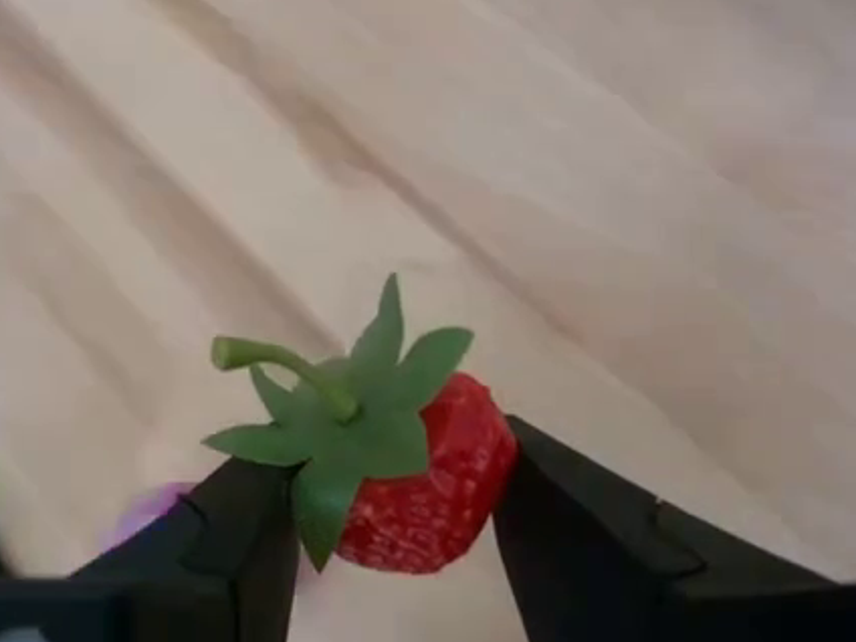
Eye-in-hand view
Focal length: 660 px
Q1. Tell me the sideways offset of the green leafy cap @ [344, 431] relative to the end effector.
A1. left: 9 millimetres

Q2. what in-plane offset gets the end effector aligned with the strawberry @ [390, 433] in the wrist cam view
A2. left: 3 millimetres / up: 14 millimetres

Q3. The green leafy cap @ [344, 431] relative to the end effector axis, up/down, as seen from the wrist camera?
A3. up: 13 millimetres

